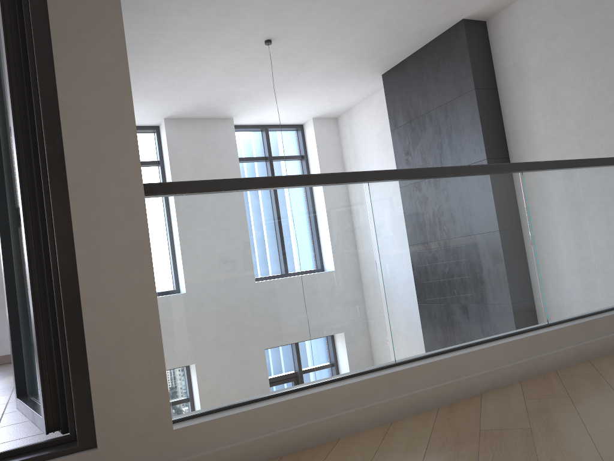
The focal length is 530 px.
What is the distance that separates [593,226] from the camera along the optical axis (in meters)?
3.13

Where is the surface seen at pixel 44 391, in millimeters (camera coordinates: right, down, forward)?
(-937, 571, 1894)

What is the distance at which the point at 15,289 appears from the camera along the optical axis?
98.2 inches

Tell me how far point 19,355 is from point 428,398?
6.17ft

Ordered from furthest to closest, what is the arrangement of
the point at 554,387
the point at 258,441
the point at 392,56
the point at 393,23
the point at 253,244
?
the point at 392,56, the point at 393,23, the point at 554,387, the point at 253,244, the point at 258,441

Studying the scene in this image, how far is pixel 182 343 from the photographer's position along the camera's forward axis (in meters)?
2.02

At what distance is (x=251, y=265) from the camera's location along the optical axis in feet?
7.15

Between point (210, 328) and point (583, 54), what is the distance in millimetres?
4288

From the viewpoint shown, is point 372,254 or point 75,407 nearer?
point 75,407

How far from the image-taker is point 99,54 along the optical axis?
76.0 inches

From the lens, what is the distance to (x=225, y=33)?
5.05 meters

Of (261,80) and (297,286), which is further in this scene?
(261,80)

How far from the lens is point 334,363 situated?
2286 millimetres

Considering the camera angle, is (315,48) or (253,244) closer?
(253,244)

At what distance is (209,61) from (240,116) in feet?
6.86

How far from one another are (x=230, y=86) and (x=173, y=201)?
4.68 metres

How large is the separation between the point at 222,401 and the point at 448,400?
3.35ft

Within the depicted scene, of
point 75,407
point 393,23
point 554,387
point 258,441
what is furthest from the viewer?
point 393,23

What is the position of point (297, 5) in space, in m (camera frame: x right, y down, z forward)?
(-0.09, -1.99, 4.70)

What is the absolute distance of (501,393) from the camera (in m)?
2.44

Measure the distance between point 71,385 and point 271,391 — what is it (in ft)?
2.47

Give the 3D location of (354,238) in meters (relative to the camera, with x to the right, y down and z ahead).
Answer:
(0.22, 0.03, 2.41)

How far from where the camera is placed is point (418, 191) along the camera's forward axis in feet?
8.53
